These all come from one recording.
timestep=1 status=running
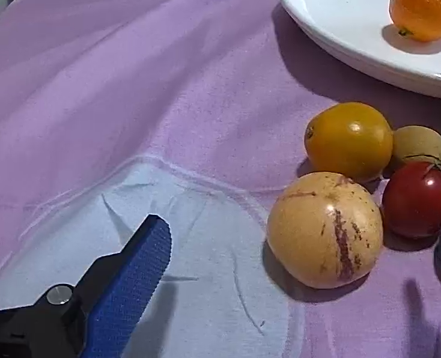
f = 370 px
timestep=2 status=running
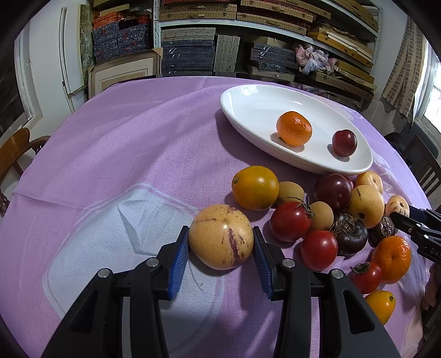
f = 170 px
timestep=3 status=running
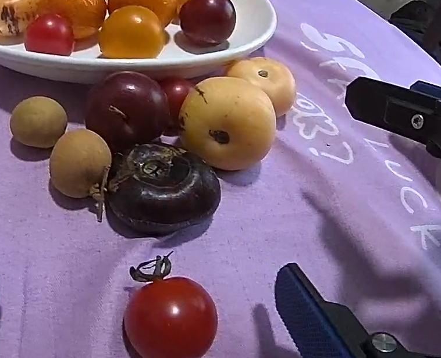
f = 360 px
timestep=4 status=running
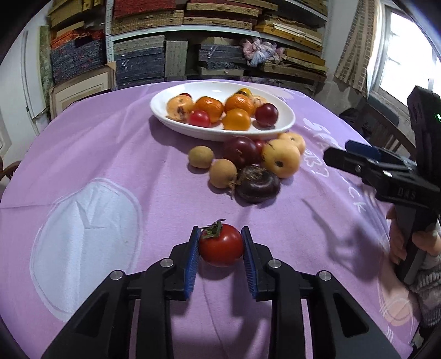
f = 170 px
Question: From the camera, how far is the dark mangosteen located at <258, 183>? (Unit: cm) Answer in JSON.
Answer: {"value_cm": 15.6}

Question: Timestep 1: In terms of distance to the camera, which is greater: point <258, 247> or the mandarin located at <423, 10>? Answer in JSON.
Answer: {"value": "mandarin located at <423, 10>"}

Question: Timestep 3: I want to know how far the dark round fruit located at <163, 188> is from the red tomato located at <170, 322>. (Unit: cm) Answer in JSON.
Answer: {"value_cm": 5.4}

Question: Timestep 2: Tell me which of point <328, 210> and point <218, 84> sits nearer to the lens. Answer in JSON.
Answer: {"value": "point <328, 210>"}

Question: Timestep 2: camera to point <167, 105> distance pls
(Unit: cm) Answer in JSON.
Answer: {"value_cm": 24.8}

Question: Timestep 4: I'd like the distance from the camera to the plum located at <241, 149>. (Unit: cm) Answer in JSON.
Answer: {"value_cm": 17.2}

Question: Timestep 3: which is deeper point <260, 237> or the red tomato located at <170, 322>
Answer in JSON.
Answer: {"value": "point <260, 237>"}

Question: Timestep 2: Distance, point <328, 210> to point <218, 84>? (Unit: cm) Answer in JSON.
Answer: {"value_cm": 40.2}

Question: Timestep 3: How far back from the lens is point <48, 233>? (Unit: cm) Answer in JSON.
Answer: {"value_cm": 13.4}

